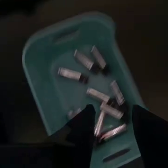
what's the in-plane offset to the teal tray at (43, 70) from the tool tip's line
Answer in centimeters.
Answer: 8.1 centimeters to the left, 0.7 centimeters up
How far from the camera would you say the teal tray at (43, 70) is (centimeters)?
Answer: 19.4 centimeters
